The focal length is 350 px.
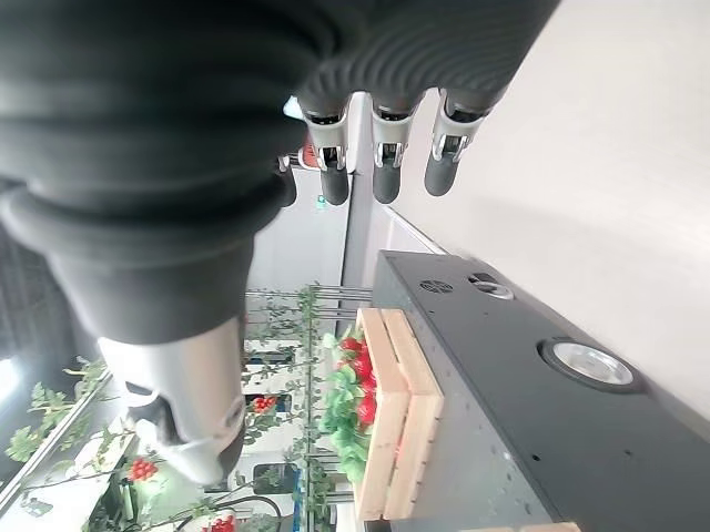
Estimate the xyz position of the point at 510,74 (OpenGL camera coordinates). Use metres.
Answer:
(0.044, 0.054, -0.091)

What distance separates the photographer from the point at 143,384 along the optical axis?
62mm

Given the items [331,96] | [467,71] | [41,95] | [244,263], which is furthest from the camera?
[331,96]

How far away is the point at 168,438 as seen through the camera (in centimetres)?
6.8

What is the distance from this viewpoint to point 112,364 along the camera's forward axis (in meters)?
0.06

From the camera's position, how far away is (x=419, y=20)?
0.07 metres

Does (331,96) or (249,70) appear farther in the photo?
(331,96)

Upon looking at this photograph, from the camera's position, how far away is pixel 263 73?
0.05 m

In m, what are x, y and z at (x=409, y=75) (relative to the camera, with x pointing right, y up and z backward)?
(0.017, 0.049, -0.084)

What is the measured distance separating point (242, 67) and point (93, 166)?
2.5 centimetres

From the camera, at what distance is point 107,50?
0.137 ft

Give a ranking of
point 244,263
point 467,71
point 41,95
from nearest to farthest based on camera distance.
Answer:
point 41,95 < point 244,263 < point 467,71

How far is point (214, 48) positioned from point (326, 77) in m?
0.05

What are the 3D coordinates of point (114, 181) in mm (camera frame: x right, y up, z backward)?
(-30, 14, -48)

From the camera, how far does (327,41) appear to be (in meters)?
0.06

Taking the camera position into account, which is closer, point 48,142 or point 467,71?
point 48,142

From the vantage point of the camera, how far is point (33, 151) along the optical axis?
46mm

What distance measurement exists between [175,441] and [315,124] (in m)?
0.12

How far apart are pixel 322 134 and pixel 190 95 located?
11.1 centimetres

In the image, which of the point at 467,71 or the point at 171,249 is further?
the point at 467,71

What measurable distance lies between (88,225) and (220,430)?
0.05 m

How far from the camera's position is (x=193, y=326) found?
6.0 centimetres

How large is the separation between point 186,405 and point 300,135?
2.15 inches
